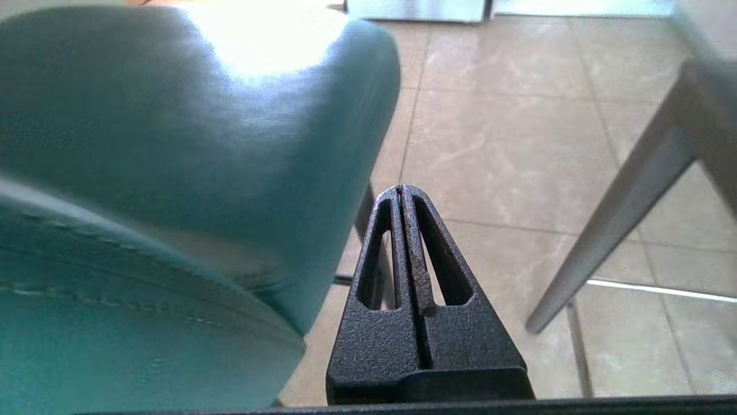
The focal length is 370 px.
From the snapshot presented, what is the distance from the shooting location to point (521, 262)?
0.883 meters

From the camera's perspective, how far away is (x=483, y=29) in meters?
1.665

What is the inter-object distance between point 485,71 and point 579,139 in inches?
18.57

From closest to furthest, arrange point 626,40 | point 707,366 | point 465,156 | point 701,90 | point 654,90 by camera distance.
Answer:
point 701,90, point 707,366, point 465,156, point 654,90, point 626,40

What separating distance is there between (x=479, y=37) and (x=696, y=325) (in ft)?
4.373

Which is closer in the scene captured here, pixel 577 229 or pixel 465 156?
pixel 577 229

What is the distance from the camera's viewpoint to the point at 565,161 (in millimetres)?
1106

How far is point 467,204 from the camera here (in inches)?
39.68

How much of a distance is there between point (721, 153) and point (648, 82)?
1.349m

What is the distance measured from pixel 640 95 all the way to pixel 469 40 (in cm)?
69.8

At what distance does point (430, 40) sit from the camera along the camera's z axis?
64.00 inches

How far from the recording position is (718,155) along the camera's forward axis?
303mm

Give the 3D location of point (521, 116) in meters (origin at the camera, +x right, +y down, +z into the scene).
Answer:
(0.502, -0.314, 1.251)

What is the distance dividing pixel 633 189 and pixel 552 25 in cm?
154.3

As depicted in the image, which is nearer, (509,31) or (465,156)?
(465,156)

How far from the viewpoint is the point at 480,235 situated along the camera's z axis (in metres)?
0.940

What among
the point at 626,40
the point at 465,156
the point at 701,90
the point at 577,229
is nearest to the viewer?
the point at 701,90

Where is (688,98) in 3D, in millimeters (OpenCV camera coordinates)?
(296, -104, 345)

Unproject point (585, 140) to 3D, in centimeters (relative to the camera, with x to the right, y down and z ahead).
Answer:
(66.8, -21.5, 116.0)

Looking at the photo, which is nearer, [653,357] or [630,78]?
[653,357]

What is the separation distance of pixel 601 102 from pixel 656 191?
1040 mm

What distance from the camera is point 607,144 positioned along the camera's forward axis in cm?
114.4

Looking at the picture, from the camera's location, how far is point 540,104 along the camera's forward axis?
129.1cm
